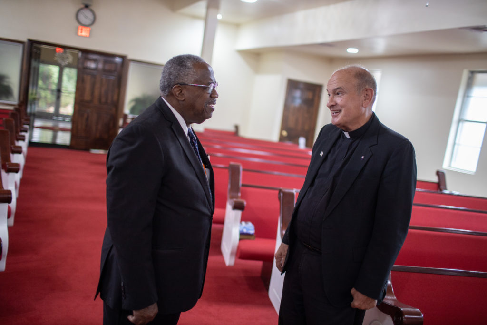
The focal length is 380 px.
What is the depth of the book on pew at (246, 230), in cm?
277.1
